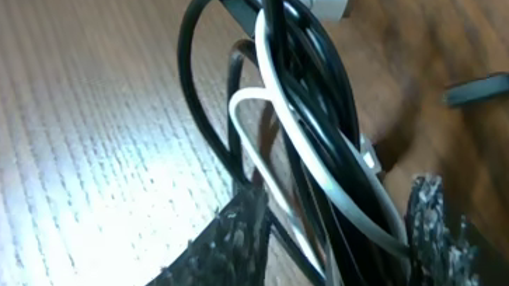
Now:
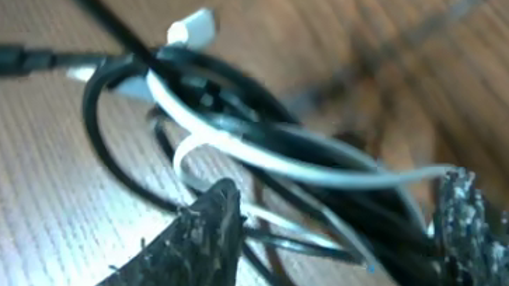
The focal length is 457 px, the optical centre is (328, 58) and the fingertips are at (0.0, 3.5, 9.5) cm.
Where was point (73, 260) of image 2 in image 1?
[93, 176]
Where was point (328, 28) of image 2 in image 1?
out of view
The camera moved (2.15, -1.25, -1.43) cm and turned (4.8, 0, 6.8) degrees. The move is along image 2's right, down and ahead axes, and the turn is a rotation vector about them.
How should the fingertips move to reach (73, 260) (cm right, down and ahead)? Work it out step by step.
Same point in image 1: (93, 176)
Lens distortion: small
Without the rotation = (93, 176) rotated by (-4.8, 0, -6.8) degrees = (105, 246)
Shift in x = 105 − 73 = 32 px
Pixels from centre = 105 − 328 = -223 px
Depth = (focal length × move right − pixels from centre × move ahead) ÷ shift = (457 × 2.15 − (-223) × (-1.43)) ÷ 32 = (982.55 − 318.89) ÷ 32 = 663.66 ÷ 32 = 20.7 cm
Right of the camera = (x − centre x) × depth ÷ focal length = (73 − 328) × 20.7 ÷ 457 = -11.6 cm
Down from the camera = (y − centre y) × depth ÷ focal length = (260 − 58) × 20.7 ÷ 457 = 9.1 cm
From the fingertips = (right, down, depth) − fingertips = (-11.6, 9.1, 20.7) − (0.0, 3.5, 9.5) = (-11.6, 5.6, 11.2) cm
Would closing now pinch that exact spot? no
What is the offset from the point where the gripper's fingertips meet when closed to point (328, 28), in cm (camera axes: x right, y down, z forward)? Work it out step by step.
Same point in image 1: out of view, so can't triangulate
Depth by eye ≈ 21.9 cm
Right of the camera = (x − centre x) × depth ÷ focal length = (328 − 328) × 21.9 ÷ 457 = 0.0 cm
Down from the camera = (y − centre y) × depth ÷ focal length = (28 − 58) × 21.9 ÷ 457 = -1.4 cm
From the fingertips = (right, down, depth) − fingertips = (0.0, -1.4, 21.9) − (0.0, 3.5, 9.5) = (0.0, -4.9, 12.4) cm
Would closing now pinch that exact spot? no
